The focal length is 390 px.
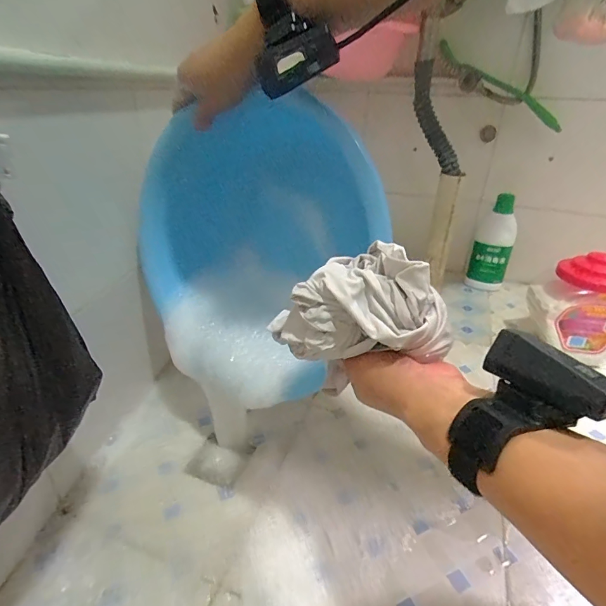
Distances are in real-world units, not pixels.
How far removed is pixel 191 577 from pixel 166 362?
0.365 meters

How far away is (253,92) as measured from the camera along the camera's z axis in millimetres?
440

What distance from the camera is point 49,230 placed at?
0.484 meters

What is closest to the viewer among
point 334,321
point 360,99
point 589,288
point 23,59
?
point 334,321

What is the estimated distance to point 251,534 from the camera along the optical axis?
1.578 ft

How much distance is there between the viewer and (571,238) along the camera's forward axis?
3.199 ft

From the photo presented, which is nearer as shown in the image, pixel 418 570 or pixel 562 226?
pixel 418 570

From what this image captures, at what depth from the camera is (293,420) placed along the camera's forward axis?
0.634 metres

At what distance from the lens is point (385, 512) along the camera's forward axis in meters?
0.504

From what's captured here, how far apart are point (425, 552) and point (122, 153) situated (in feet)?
2.146

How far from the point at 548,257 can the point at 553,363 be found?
91.5cm

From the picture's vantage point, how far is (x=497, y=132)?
959 mm

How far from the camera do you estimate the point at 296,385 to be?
46.7 cm

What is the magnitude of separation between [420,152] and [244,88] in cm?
71.6

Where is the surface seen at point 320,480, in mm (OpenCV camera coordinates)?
(25, 251, 554)

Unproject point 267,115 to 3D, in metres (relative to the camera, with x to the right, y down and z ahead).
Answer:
(-0.043, -0.231, 0.481)

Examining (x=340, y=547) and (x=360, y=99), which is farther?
(x=360, y=99)

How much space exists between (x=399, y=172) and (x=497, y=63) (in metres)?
0.309

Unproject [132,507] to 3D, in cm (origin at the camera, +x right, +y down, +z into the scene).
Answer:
(-22.0, 26.4, 50.6)

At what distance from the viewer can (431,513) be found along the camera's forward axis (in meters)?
0.505

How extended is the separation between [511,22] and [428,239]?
1.571 feet

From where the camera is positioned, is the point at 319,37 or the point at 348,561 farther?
the point at 348,561

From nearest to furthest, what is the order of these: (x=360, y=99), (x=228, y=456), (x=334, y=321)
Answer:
(x=334, y=321)
(x=228, y=456)
(x=360, y=99)
